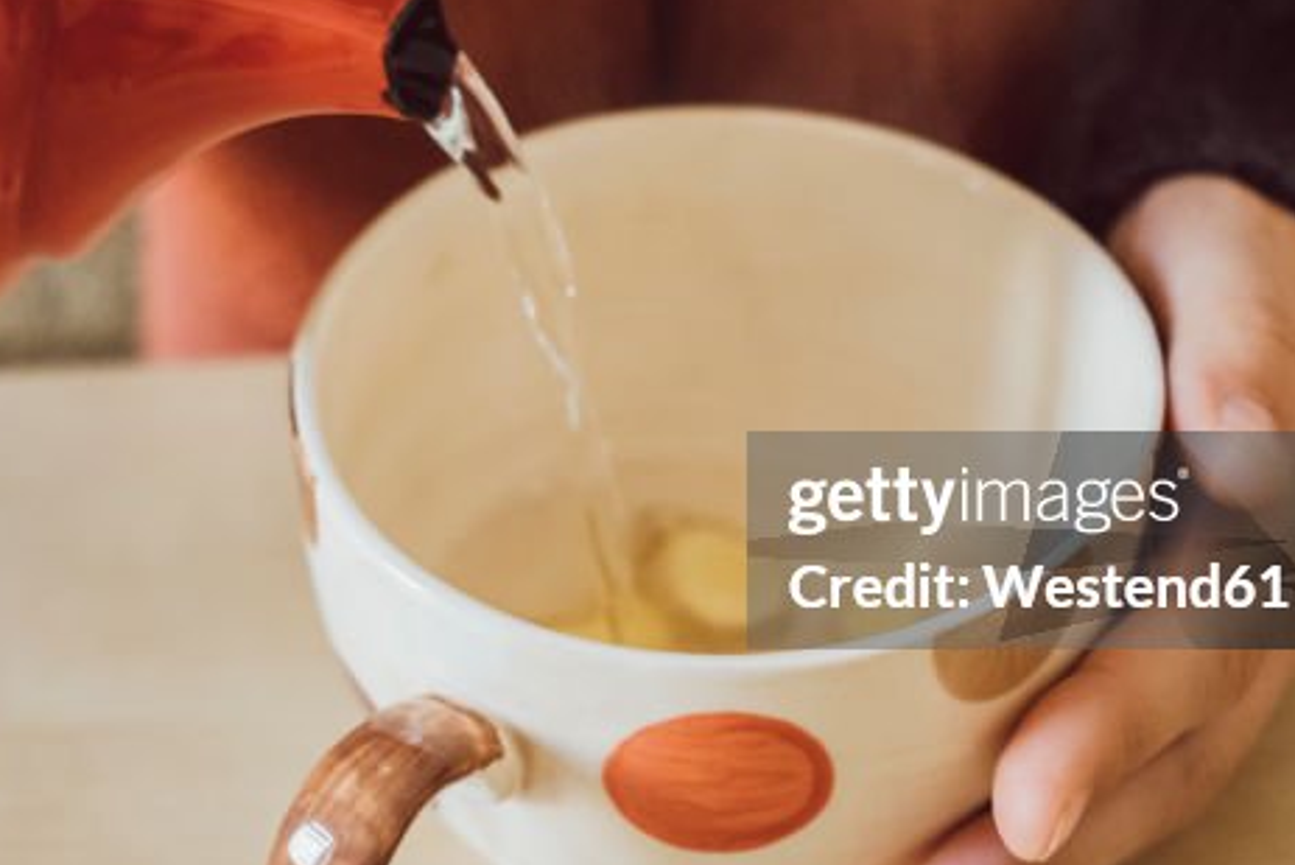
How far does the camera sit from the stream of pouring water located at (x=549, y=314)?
511mm.
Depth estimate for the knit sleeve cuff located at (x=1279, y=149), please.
508mm.
